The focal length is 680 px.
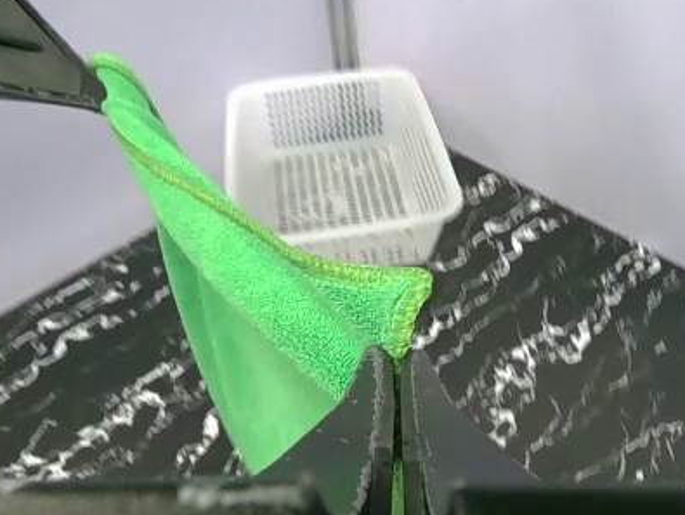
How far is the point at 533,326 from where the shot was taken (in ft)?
2.443

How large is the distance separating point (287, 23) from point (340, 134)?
17.2cm

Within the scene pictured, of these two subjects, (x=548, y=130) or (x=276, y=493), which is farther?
(x=548, y=130)

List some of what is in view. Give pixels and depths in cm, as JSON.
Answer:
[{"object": "towel", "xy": [252, 302], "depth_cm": 18.9}]

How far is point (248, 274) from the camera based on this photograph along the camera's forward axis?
0.193m

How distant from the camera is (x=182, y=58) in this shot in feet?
2.956

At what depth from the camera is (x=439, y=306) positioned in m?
0.781

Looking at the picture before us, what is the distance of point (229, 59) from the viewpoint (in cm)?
94.7

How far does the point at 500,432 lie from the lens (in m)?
0.652

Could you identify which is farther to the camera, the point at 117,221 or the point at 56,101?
the point at 117,221

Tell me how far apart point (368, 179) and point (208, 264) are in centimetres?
76.2

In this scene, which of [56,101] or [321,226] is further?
[321,226]

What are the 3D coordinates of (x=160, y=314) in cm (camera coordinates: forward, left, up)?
(81.8, 21.2, -6.8)

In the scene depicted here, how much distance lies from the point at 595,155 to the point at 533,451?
1.252 feet

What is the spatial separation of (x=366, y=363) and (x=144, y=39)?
32.17 inches

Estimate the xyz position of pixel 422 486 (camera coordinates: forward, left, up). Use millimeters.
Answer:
(76, -9, -26)

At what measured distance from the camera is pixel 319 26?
1023 millimetres

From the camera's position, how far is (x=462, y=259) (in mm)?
834
